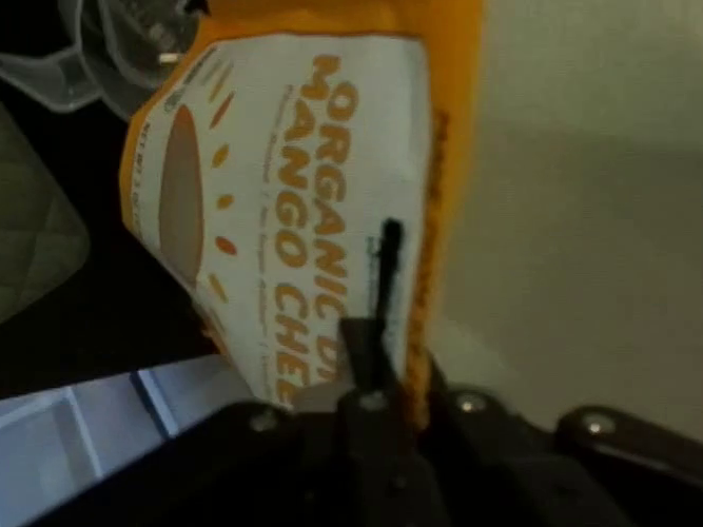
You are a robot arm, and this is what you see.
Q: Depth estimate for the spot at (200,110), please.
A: 22.4 cm, roughly.
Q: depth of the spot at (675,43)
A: 40.0 cm or so.
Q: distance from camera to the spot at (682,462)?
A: 11.9 cm or so.
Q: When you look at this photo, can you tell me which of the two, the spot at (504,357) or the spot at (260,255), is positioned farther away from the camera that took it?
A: I think the spot at (504,357).
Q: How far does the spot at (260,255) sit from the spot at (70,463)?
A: Approximately 117.4 cm.
